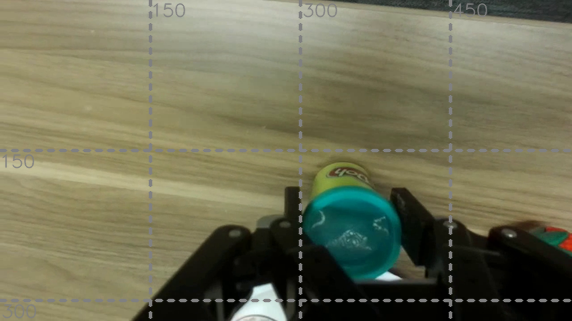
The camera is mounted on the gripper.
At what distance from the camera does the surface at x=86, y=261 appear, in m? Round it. About 0.26 m.
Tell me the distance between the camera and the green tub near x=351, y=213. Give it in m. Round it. About 0.15 m.
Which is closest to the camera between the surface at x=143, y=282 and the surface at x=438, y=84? The surface at x=438, y=84.
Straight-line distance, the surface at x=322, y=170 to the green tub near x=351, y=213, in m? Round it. About 0.05 m.
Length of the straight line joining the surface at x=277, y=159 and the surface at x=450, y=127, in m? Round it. About 0.10 m.
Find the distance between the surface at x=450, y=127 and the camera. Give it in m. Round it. About 0.19 m.
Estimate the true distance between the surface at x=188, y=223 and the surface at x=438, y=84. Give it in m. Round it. About 0.19 m.
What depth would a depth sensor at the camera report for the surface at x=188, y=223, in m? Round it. About 0.23 m.
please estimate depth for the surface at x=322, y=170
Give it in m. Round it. About 0.20 m.
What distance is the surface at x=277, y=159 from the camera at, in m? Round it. About 0.21 m.
